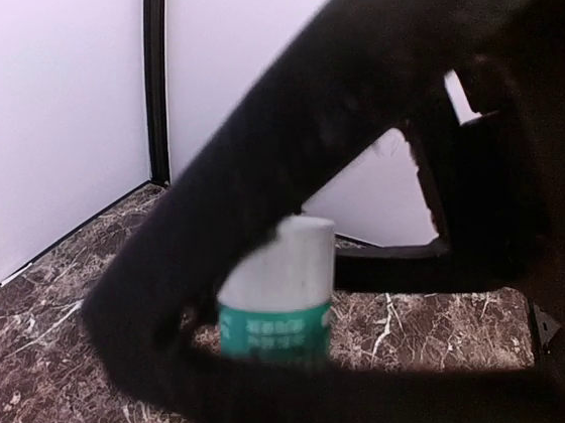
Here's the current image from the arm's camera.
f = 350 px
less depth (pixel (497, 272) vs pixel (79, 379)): Pixel (497, 272)
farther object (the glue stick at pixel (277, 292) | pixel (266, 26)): Pixel (266, 26)
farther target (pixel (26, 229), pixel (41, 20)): Pixel (26, 229)
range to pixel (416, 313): 41.4 cm
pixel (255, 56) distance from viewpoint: 54.0 cm
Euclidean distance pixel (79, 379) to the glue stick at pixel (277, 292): 34.9 cm
